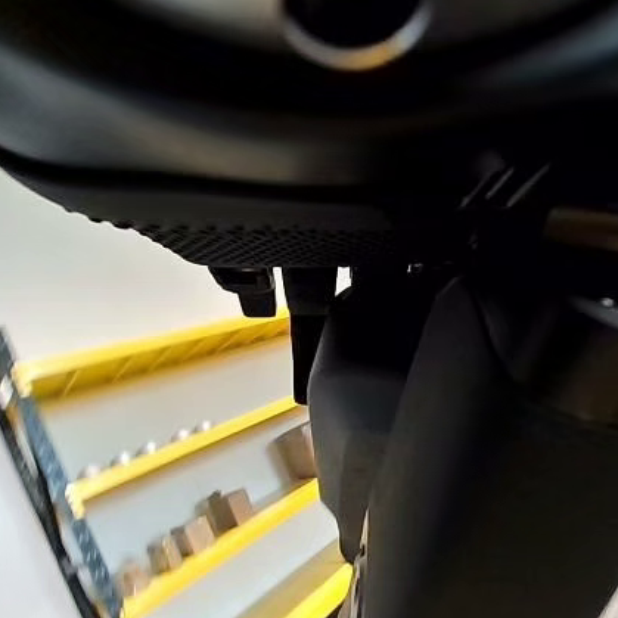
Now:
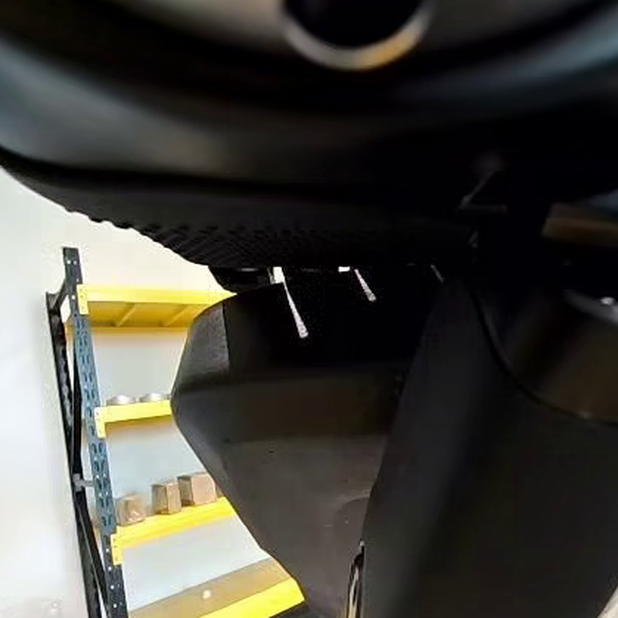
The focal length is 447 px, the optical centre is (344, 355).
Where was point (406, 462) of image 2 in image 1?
on the gripper
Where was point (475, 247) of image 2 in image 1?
on the gripper
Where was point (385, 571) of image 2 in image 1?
on the gripper
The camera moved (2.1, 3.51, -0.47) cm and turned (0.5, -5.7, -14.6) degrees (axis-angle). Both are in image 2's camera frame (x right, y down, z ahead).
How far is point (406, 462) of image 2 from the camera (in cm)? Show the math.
Same point in image 1: it moves with the camera, so can't triangulate
Depth by eye ≈ 8.2 cm
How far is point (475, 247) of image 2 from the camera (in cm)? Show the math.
Same point in image 1: it moves with the camera, so can't triangulate
Depth by eye ≈ 6.1 cm
